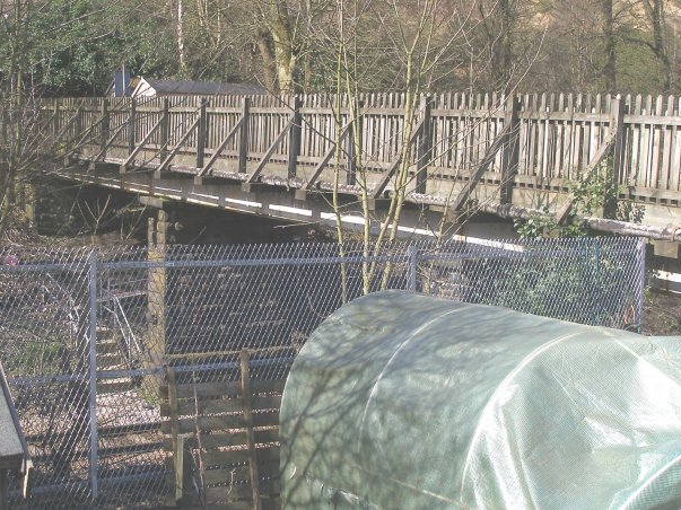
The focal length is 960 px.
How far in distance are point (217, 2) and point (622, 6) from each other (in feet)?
36.4

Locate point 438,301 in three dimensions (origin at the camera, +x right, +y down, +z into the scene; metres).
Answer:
(0.74, 0.35, 7.28)

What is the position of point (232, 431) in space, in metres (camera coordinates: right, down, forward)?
(-0.89, 1.45, 7.84)

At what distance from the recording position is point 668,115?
405 inches

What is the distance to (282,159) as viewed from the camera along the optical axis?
15489 mm

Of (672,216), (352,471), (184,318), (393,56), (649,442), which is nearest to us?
(649,442)

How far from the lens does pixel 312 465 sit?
678 cm

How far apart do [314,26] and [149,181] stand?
9595 millimetres

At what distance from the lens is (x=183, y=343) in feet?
40.6

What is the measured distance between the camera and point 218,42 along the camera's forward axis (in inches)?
954

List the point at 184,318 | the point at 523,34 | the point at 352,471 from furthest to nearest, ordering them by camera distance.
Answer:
the point at 523,34, the point at 184,318, the point at 352,471

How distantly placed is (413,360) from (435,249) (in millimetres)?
3552

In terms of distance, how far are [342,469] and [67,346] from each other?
3.27 m

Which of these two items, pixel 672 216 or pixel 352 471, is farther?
pixel 672 216

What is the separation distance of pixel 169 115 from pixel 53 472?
1342cm

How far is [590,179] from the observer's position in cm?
1067

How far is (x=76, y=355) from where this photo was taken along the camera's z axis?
799cm

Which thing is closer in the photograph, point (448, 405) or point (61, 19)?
point (448, 405)

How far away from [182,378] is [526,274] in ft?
12.9

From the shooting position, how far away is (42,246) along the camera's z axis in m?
14.3

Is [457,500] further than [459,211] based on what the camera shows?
No

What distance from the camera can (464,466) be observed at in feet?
17.5

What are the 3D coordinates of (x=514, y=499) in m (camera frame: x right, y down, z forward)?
(0.89, 1.25, 4.95)
